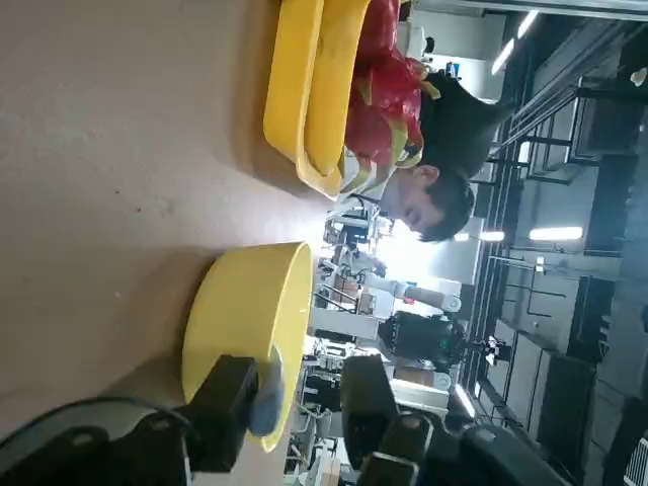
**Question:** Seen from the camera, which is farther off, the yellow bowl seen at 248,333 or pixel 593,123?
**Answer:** Pixel 593,123

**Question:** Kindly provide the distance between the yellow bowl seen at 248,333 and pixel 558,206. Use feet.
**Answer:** 23.4 ft

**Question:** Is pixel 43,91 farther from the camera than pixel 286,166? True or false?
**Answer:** False

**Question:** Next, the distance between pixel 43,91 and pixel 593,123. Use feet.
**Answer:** 21.1 ft

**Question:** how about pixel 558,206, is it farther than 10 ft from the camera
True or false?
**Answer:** True

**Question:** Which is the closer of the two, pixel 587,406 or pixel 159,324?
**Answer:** Pixel 159,324

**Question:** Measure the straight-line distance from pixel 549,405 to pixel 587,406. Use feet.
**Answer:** 1.8 ft

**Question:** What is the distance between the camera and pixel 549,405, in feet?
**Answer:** 17.0 ft

